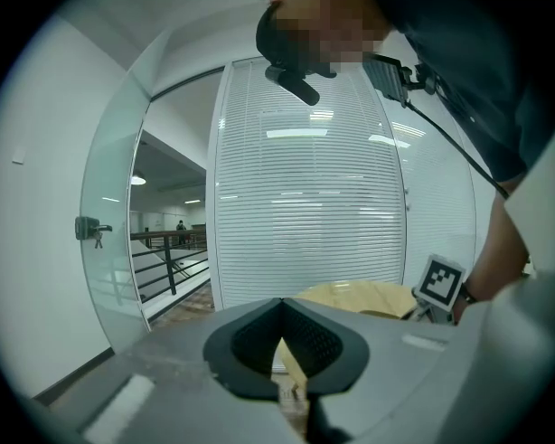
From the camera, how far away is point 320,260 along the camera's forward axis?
688 mm

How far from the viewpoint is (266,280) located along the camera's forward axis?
706 millimetres

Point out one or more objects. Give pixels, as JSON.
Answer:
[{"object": "glass door", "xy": [106, 238]}]

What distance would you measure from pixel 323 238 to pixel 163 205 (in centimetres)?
446.7

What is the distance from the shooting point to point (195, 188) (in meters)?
3.451

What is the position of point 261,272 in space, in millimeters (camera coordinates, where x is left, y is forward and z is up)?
(85, 705, -274)

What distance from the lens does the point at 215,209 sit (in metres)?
0.693

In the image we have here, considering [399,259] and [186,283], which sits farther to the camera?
[186,283]

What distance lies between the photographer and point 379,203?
66.0cm

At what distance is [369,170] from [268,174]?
0.558 meters

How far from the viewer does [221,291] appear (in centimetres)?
70.7

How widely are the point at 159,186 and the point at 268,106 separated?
409.3cm

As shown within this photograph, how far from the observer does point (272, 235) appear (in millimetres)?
696

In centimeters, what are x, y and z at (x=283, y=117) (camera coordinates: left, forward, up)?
(-3.4, 66.7, 59.6)

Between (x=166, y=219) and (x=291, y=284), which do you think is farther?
(x=166, y=219)

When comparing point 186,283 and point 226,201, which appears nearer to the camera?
point 226,201

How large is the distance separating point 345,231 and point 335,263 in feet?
0.600

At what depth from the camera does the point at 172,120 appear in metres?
1.579
